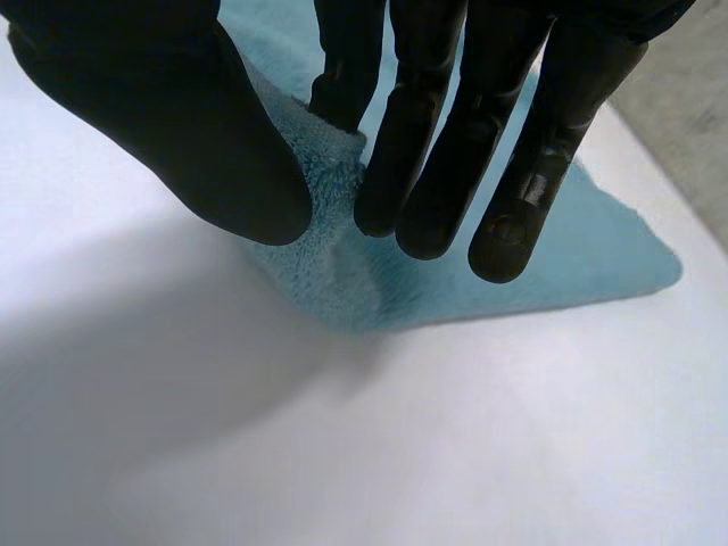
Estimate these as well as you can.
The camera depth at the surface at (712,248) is 57.3 centimeters.
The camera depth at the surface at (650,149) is 61.8 centimeters.
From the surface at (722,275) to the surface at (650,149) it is 19.4 centimeters.
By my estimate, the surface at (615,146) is 56.9 centimeters from the camera.
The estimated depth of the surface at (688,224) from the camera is 57.4 centimeters.
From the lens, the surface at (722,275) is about 54.5 centimeters away.
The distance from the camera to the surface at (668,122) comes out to 59.7 centimeters.
